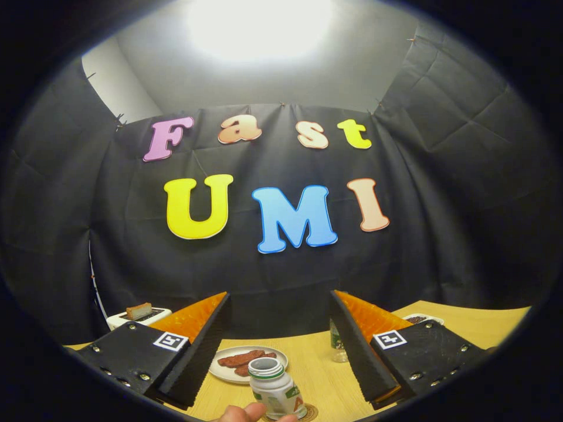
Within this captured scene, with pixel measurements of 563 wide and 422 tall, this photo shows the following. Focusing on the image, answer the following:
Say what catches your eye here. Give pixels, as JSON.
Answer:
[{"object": "small black-and-white square tag", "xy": [170, 341]}, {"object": "clear cup", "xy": [338, 346]}, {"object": "white toaster", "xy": [137, 318]}, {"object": "brown coaster", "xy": [309, 414]}, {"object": "bottle", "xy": [274, 390]}, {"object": "white plate", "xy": [225, 370]}]

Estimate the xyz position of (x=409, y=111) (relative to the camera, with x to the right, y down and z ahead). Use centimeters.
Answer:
(70.2, -64.4, 74.5)

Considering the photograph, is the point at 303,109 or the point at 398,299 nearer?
the point at 398,299

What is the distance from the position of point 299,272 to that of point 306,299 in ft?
0.402

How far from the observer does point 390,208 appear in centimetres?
81.7

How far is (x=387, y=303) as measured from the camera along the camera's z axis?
640mm

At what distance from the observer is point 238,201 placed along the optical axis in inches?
29.63

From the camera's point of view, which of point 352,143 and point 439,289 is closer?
point 439,289

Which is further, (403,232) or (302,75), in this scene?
(302,75)

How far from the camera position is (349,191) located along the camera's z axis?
831mm

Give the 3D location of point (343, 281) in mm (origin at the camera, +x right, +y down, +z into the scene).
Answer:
(242, 313, 673)

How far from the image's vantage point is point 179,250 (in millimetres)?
639

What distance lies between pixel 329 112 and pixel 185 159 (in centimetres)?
89.7

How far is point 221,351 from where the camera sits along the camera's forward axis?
321 mm

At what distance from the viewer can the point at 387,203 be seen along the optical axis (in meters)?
0.824

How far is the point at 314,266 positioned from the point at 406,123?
99.9cm

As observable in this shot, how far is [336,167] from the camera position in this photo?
87.3 centimetres

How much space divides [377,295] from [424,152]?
2.655ft
